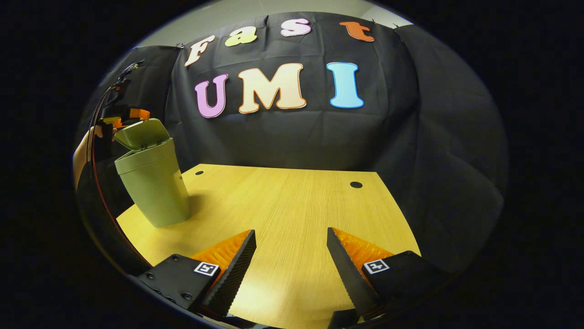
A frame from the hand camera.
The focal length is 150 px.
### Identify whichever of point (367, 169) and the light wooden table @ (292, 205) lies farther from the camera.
That would be point (367, 169).

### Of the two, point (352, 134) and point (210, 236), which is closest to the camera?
point (210, 236)

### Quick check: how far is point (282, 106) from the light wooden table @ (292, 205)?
Best guess: 0.522 meters.

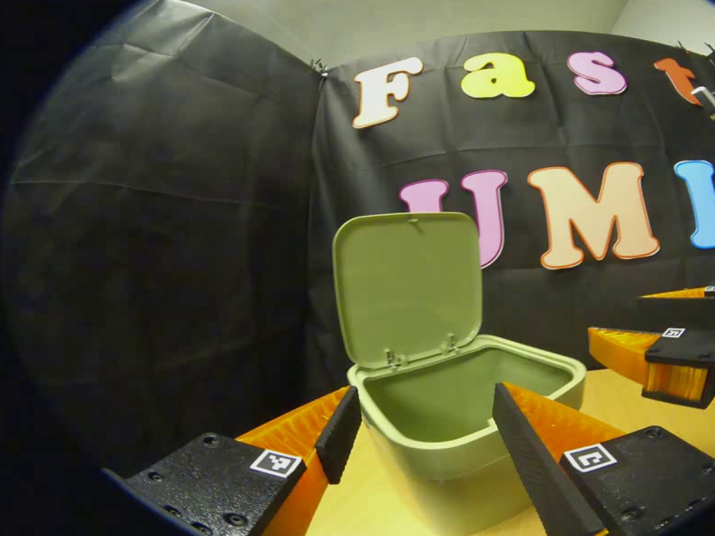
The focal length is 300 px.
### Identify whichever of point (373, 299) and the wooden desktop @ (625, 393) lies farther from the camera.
That would be the wooden desktop @ (625, 393).

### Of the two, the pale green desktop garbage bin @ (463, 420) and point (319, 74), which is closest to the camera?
the pale green desktop garbage bin @ (463, 420)

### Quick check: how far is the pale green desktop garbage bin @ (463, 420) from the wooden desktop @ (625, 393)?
Best guess: 0.449 meters.

